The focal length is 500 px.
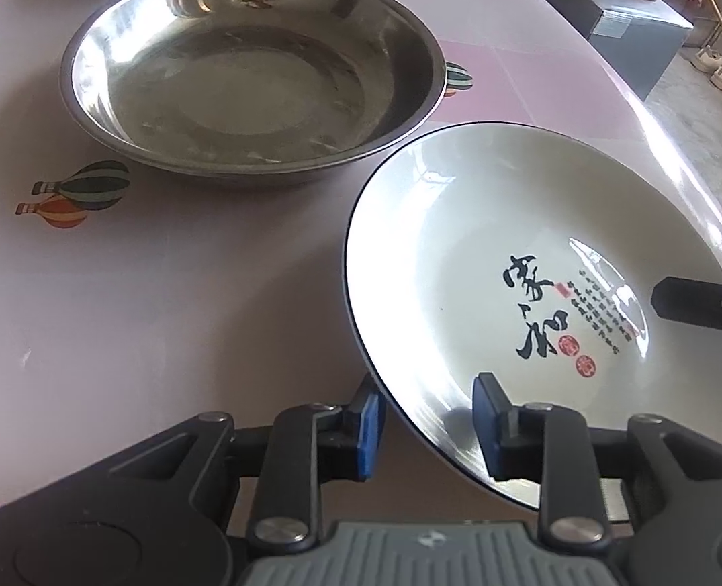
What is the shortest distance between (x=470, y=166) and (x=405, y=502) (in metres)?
0.14

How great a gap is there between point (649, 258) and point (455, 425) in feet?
0.42

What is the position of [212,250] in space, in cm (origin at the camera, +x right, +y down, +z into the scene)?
(-6.0, -1.7, 19.6)

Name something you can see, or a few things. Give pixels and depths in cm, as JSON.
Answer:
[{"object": "white plate", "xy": [493, 239], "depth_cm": 20.3}, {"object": "large steel basin", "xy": [251, 72], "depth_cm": 25.6}, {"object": "grey cabinet", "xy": [641, 38], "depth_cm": 76.5}]

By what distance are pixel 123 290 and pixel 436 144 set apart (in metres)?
0.14

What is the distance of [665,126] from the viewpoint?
4.280 ft

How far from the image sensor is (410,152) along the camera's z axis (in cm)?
19.1

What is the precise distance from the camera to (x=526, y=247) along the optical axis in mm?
205

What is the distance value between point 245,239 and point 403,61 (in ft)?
0.44

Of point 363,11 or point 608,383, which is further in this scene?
point 363,11

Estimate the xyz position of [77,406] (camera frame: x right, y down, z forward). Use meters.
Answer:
(-0.101, 0.040, 0.152)

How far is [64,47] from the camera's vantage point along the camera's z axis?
25.1 centimetres

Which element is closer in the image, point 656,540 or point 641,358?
point 656,540

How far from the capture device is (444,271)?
19.1 cm

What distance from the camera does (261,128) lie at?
234mm

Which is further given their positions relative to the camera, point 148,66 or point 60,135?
point 148,66

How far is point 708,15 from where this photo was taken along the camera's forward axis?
1.71 meters

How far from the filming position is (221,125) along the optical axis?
0.761ft
